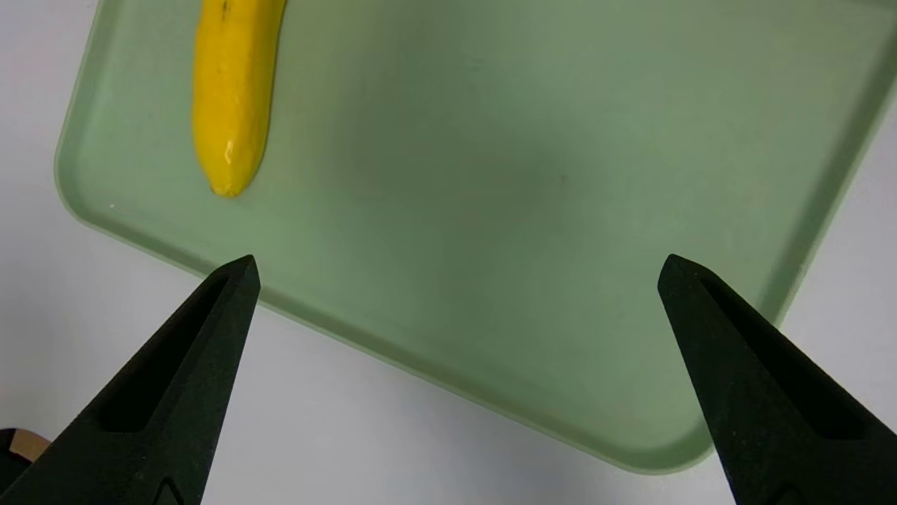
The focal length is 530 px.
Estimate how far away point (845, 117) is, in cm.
22.2
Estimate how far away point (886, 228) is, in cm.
22.4
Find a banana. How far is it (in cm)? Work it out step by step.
Position in the image: (232, 88)
Opposite edges: (193, 90), (272, 101)
Size in the image = √((272 − 193)² + (101 − 90)²) = 80 px
Real size ≈ 3.8 cm
Distance from the camera = focal length × real size / size in the image = 530 × 3.8 / 80 = 25.2 cm
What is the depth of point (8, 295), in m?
0.33
